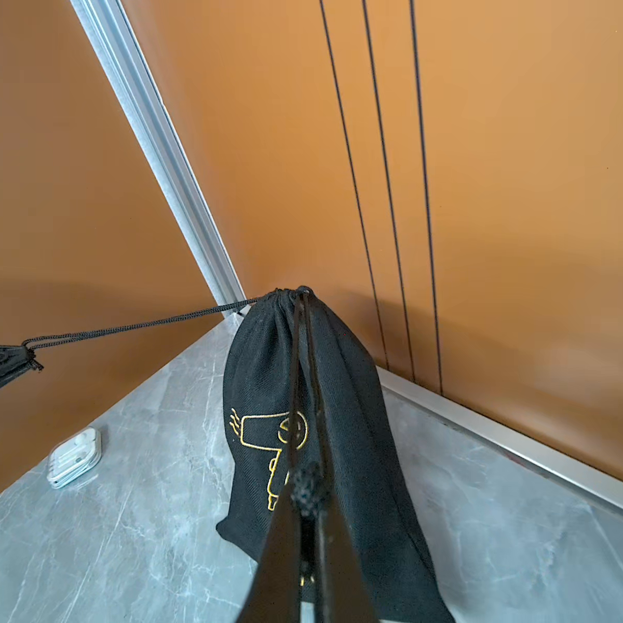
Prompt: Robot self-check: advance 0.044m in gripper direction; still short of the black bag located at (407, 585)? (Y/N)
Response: Y

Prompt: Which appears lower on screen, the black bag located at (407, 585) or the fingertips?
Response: The black bag located at (407, 585)

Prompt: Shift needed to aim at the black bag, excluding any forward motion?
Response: Right by 0.064m, down by 0.168m

